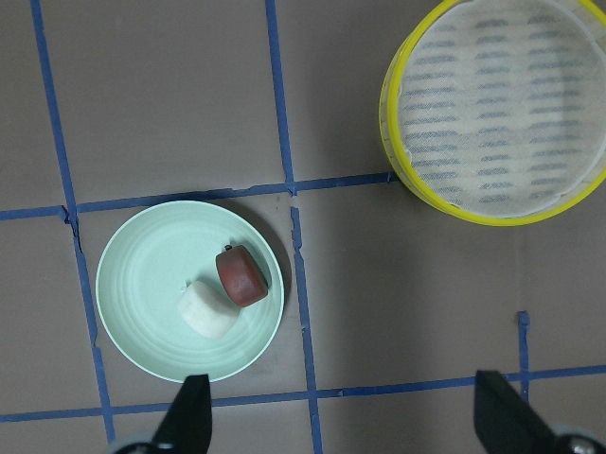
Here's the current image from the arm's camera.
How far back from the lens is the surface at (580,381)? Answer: 49.7 centimeters
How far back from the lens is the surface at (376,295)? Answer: 48.8 centimeters
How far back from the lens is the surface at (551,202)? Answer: 42.0 centimeters
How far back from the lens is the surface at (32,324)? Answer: 49.9 centimeters
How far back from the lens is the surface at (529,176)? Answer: 43.5 centimeters
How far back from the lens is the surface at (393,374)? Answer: 50.0 centimeters
